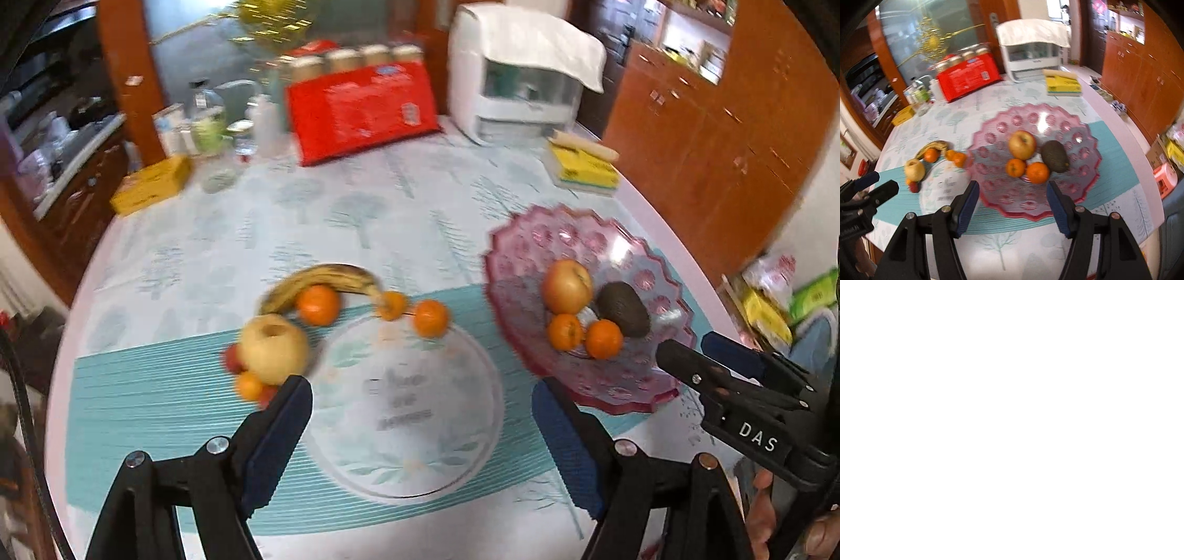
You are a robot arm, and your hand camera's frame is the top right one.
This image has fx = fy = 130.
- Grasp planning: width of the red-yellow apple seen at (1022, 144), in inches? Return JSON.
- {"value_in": 2.5}
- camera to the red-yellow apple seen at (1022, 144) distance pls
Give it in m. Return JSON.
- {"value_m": 0.271}
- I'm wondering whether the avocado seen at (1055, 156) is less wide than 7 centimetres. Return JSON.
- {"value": true}
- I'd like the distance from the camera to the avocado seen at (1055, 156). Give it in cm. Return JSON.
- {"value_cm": 24.3}
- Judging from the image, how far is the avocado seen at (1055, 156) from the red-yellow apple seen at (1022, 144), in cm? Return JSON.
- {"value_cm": 7.2}
